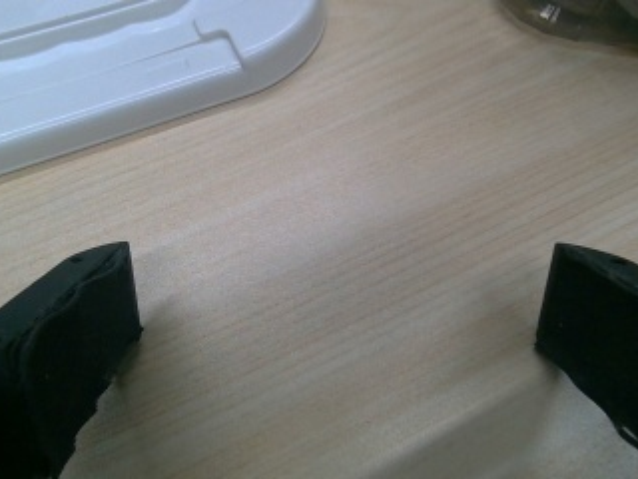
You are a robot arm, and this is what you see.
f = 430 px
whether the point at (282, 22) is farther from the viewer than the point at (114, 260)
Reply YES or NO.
YES

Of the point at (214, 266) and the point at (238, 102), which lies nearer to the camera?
point at (214, 266)

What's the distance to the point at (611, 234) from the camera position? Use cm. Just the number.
11.4

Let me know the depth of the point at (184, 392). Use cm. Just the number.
9.3

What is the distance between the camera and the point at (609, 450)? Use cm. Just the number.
9.2

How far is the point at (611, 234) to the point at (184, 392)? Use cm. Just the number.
11.2

